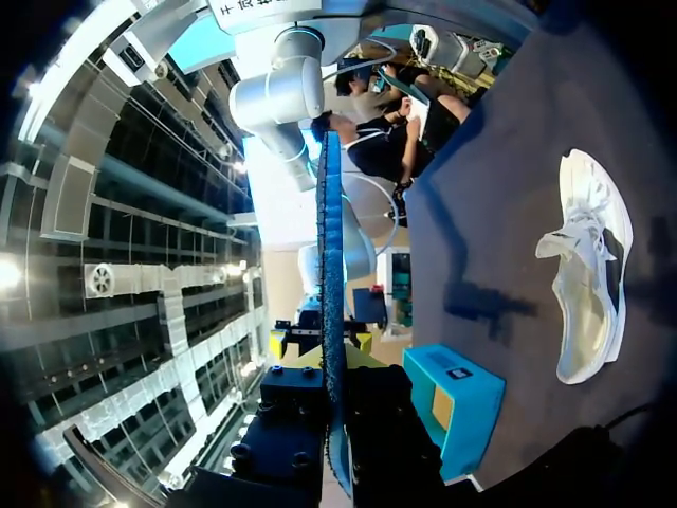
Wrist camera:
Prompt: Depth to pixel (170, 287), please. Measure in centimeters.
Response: Roughly 365.5 cm.

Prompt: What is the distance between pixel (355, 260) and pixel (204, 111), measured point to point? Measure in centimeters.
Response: Somewhere around 606.5 cm.

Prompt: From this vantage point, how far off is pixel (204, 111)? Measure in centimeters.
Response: 396.8 cm from the camera.

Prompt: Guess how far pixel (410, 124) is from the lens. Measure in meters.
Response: Approximately 1.111 m.

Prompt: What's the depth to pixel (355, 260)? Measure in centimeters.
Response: The depth is 50.6 cm.

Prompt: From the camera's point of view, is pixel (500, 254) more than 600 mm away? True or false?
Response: False.

